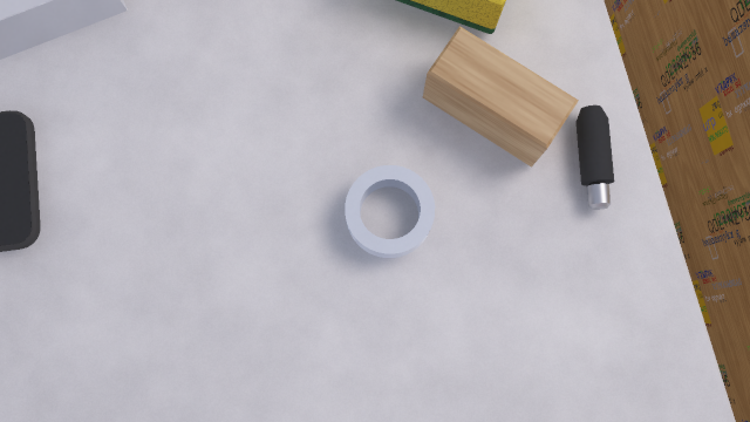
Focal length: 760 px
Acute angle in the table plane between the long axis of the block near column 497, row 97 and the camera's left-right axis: 34 degrees
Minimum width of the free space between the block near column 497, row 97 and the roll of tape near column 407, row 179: 0.042 m
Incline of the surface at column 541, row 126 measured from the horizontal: 0 degrees
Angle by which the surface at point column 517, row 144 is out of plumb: 0 degrees
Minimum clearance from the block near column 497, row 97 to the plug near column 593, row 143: 0.007 m
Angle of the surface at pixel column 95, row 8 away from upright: 0 degrees
